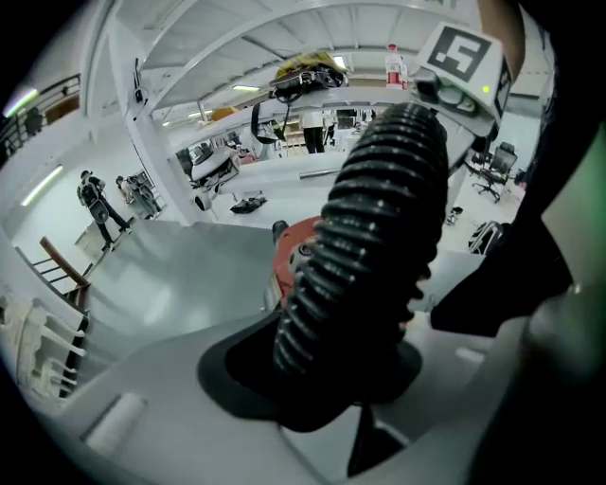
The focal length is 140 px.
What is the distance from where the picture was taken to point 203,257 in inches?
35.46

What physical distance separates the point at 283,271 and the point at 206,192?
1.080 meters

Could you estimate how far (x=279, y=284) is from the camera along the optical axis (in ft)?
0.763

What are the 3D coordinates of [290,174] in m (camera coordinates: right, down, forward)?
(-0.099, -0.382, 0.763)

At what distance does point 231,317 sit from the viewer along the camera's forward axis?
0.588m

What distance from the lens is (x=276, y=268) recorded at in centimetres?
24.7

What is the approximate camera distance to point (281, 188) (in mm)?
761

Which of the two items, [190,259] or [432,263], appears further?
[190,259]

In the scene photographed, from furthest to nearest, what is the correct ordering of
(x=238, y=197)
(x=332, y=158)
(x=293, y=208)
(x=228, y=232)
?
(x=238, y=197) > (x=293, y=208) > (x=228, y=232) > (x=332, y=158)

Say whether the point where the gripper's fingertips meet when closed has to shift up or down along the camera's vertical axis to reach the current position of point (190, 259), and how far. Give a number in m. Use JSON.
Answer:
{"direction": "down", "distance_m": 0.077}

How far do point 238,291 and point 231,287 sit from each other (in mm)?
54

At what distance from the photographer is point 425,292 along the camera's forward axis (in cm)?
54.1

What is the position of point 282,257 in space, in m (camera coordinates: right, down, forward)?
(-0.045, 0.027, 0.253)

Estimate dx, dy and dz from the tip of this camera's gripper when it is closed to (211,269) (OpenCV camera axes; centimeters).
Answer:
(-62.5, 12.4, 69.9)

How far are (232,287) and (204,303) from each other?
0.613ft

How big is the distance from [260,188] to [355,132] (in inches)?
42.03

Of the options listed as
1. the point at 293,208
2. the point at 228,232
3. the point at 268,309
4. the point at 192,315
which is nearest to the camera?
the point at 268,309

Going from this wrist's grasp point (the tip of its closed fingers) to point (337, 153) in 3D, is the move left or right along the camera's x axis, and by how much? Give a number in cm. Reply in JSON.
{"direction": "right", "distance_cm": 21.3}

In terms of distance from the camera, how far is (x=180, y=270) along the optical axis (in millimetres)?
841

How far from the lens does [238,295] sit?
26.33 inches

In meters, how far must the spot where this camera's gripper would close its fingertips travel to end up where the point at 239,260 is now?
0.849

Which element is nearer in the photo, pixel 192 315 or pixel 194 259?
pixel 192 315

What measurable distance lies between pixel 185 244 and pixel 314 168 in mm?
1249

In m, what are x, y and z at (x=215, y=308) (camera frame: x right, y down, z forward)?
(-0.477, 0.344, 0.626)

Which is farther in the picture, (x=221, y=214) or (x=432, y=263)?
(x=221, y=214)

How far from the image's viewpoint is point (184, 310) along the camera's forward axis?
62.3 cm

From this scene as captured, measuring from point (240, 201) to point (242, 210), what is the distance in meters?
0.200
